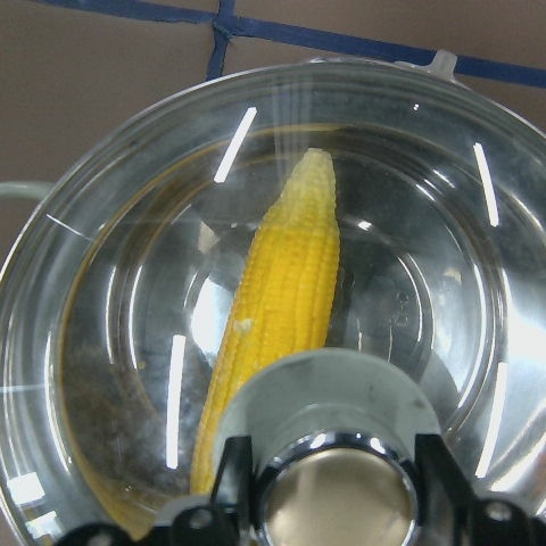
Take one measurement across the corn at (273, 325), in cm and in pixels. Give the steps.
Actual size ≈ 4.5 cm
Edge pixels: (229, 312), (324, 341)
Size in the image = √((324 − 229)² + (341 − 312)²) = 99 px
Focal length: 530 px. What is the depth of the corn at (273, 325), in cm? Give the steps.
Distance = focal length × actual size / size in the image = 530 × 4.5 / 99 = 24.1 cm
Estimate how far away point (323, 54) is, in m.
0.300
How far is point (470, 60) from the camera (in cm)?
30.1
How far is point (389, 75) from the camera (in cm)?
18.5
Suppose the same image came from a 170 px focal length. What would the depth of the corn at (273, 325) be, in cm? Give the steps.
Distance = focal length × actual size / size in the image = 170 × 4.5 / 99 = 7.7 cm
